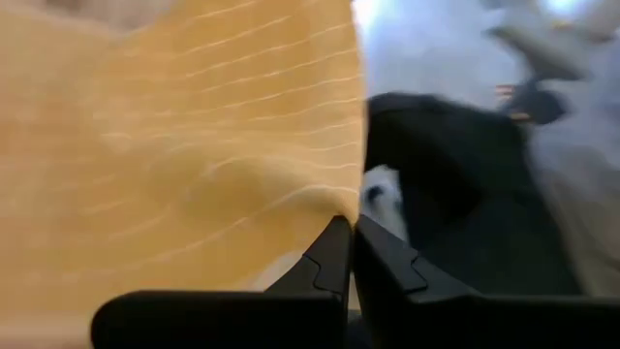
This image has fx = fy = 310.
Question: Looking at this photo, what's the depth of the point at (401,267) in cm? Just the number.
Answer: 6.8

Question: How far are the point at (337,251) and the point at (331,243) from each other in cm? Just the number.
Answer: 0.5

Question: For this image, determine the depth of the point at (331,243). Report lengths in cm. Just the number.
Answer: 8.1

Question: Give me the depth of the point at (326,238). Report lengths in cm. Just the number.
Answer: 8.4

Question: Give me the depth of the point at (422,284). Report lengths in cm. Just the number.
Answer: 6.1

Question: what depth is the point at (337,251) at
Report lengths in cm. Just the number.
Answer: 7.6

